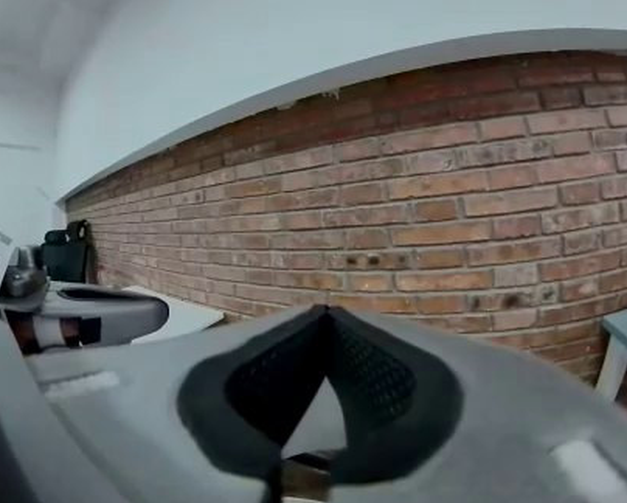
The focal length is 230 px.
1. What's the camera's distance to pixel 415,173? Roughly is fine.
20 inches
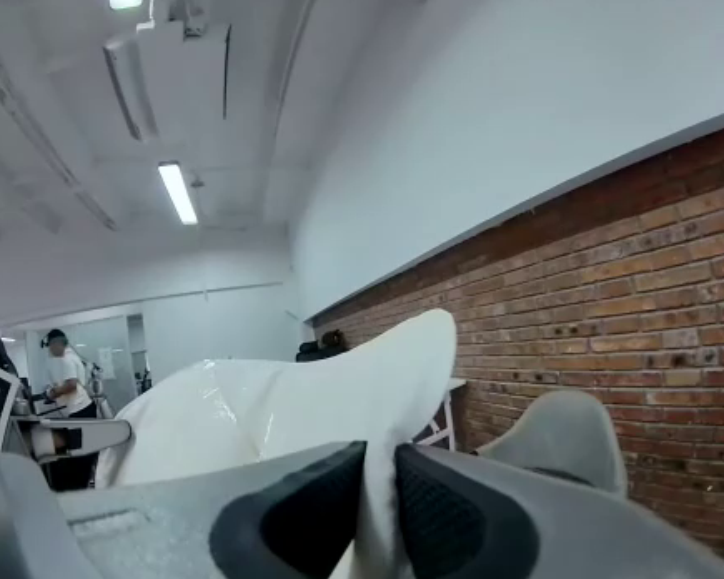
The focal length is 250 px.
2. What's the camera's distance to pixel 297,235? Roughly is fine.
143 inches
